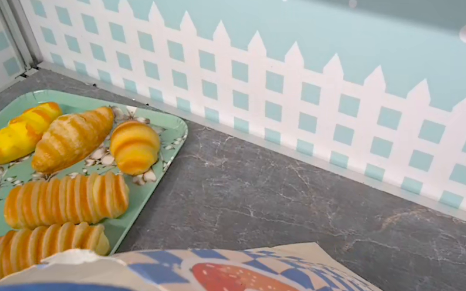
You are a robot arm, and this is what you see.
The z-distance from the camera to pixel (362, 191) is 55.7 centimeters.
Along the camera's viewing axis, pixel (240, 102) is 67.1 centimeters out.
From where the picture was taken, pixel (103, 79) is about 83.2 centimeters away.
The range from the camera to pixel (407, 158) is 55.3 centimeters.
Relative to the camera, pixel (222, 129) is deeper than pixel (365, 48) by 19.3 centimeters.
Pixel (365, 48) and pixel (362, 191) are 18.9 centimeters apart.
